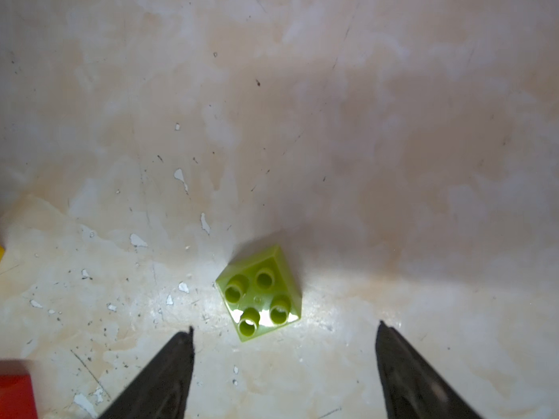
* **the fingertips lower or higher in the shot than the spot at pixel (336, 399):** higher
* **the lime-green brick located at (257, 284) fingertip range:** 32 millimeters
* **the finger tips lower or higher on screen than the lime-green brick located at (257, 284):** lower
